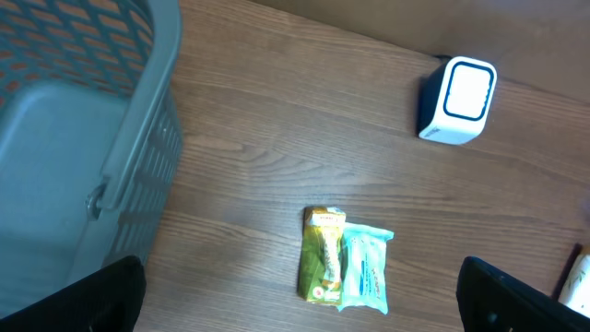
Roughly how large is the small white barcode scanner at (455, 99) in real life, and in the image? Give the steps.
Physical size: about 13.7 cm
Endpoints: (444, 142), (466, 57)
Size in pixels = sqrt((466 - 444)^2 + (142 - 57)^2) = 88 px
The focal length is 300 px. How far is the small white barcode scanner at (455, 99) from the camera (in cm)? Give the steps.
Depth = focal length * physical size / size in pixels = 300 * 13.7 / 88 = 46.7 cm
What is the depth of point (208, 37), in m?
0.494
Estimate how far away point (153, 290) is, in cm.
41.8
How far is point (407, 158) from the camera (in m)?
0.513
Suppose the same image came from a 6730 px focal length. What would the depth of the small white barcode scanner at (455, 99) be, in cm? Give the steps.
Depth = focal length * physical size / size in pixels = 6730 * 13.7 / 88 = 1047.7 cm
